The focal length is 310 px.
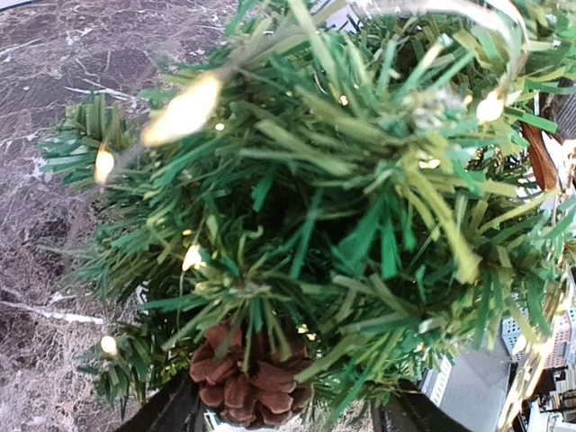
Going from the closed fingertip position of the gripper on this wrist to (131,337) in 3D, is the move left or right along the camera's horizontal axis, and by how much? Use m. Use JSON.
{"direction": "left", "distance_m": 0.052}

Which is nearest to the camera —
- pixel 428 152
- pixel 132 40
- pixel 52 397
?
pixel 428 152

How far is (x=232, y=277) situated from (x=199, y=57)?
391 millimetres

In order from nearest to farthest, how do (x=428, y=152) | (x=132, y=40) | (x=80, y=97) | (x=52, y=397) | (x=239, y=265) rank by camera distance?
1. (x=428, y=152)
2. (x=239, y=265)
3. (x=52, y=397)
4. (x=80, y=97)
5. (x=132, y=40)

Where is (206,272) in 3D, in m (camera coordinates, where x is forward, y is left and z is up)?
(0.069, 0.017, -0.013)

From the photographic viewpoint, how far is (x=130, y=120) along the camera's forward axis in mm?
278

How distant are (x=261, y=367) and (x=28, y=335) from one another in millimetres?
206

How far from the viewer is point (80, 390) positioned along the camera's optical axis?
0.17 metres

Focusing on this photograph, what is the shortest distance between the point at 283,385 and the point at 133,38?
0.41 metres

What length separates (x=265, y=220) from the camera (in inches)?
2.61

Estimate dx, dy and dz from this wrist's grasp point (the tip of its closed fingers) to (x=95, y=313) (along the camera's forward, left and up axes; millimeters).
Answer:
(110, 146, -21)

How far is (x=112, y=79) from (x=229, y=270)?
12.48 inches

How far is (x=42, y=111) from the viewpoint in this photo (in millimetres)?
221

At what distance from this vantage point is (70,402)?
16.3 centimetres

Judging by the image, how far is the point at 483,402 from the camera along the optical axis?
1.653 ft

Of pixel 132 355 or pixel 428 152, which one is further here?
pixel 132 355

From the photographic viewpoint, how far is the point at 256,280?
0.212 ft

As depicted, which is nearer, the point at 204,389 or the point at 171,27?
the point at 204,389

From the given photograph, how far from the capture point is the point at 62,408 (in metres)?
0.16

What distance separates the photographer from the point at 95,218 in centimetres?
22.9

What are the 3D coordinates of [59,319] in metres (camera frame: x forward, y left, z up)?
(0.184, 0.167, -0.077)

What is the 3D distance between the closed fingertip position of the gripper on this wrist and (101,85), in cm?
32.5

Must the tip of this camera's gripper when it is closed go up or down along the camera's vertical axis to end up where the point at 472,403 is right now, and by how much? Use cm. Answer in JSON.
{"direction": "down", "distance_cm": 33.4}

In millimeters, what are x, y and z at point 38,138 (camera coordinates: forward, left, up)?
(213, 219, 71)

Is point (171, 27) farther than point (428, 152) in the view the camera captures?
Yes

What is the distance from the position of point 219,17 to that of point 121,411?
535mm

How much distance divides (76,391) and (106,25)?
39.6cm
